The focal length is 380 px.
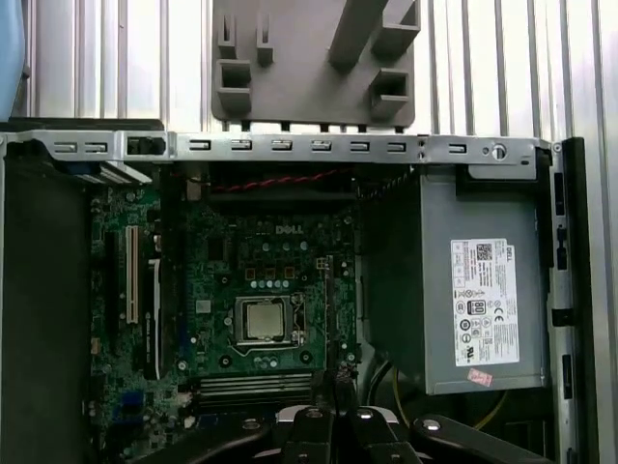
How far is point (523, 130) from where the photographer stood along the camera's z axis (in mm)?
415

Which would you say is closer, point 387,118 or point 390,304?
point 390,304

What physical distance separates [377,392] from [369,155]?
26.0 centimetres

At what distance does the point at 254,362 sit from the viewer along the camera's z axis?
358 millimetres

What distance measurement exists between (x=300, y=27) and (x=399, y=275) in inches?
10.74

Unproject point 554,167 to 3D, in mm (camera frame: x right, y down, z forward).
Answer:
(155, -44, 237)

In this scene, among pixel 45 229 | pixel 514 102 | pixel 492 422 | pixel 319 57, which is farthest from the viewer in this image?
pixel 514 102

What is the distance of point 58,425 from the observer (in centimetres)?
28.9

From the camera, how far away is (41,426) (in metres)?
0.27

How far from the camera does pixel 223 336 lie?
356mm

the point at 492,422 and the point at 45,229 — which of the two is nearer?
the point at 45,229

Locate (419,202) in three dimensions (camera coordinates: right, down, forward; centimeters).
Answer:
(7.0, -2.2, 23.8)

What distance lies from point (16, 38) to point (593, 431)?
51.8cm

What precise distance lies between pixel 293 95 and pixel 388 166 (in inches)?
7.37

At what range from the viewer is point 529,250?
24.2 cm

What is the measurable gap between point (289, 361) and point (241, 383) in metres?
0.05

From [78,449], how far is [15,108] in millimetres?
303

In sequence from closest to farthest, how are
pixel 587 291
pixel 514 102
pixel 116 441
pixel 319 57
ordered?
1. pixel 587 291
2. pixel 116 441
3. pixel 319 57
4. pixel 514 102

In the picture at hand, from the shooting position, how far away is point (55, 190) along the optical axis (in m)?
0.30

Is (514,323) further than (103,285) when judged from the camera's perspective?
No

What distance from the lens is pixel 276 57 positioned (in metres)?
0.38

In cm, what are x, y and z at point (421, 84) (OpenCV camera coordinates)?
(12.1, -16.2, 40.5)

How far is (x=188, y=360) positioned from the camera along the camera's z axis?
351mm
